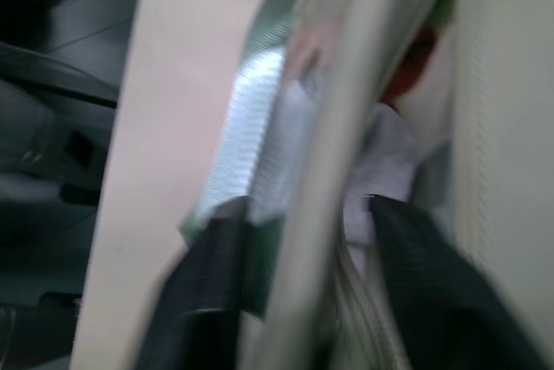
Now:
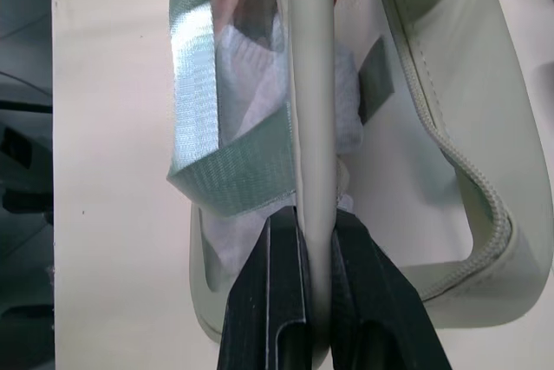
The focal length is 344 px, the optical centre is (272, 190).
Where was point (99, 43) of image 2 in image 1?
[164, 86]
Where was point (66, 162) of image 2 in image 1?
[111, 204]
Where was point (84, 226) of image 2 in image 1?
[117, 272]
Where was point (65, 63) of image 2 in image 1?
[128, 103]
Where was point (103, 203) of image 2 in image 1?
[139, 252]
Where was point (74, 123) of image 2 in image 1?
[126, 165]
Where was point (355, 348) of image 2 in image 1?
on the gripper
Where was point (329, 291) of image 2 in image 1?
on the gripper
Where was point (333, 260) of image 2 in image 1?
on the gripper
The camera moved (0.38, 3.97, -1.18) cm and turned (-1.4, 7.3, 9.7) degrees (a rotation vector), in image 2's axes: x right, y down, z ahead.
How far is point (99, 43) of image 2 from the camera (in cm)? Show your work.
Match in image 1: (164, 86)
Lens distortion: small
With the camera's turn undone = (164, 86) rotated by (1.4, -7.3, -9.7) degrees = (95, 96)
Disparity in y = 96 - 43 = 53 px
Pixels from centre = 96 - 190 = -94 px
Depth = (focal length * move down - pixels from centre * move ahead) / disparity = (344 * 3.97 - (-94) * (-1.18)) / 53 = (1365.68 - 110.92) / 53 = 1254.76 / 53 = 23.7 cm
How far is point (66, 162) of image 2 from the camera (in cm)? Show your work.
Match in image 1: (111, 204)
Lens distortion: small
With the camera's turn undone = (111, 204) rotated by (1.4, -7.3, -9.7) degrees = (59, 229)
Disparity in y = 229 - 162 = 67 px
Pixels from centre = 229 - 190 = 39 px
Depth = (focal length * move down - pixels from centre * move ahead) / disparity = (344 * 3.97 - 39 * (-1.18)) / 67 = (1365.68 - (-46.02)) / 67 = 1411.7 / 67 = 21.1 cm
